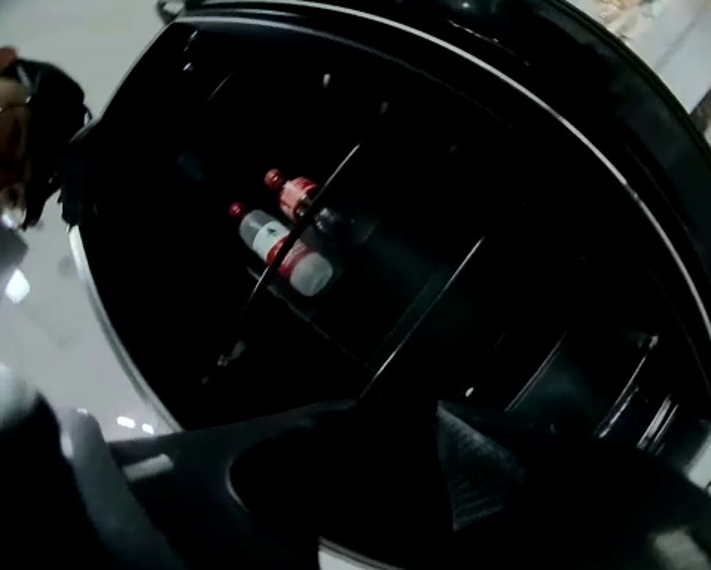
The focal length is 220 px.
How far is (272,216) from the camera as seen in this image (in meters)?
0.37

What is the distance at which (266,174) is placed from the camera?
12.55 inches

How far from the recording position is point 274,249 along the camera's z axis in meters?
0.34

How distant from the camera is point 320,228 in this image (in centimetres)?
29.3

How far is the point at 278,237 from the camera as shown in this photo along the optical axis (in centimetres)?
34.1

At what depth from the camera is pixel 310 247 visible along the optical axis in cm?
34.7
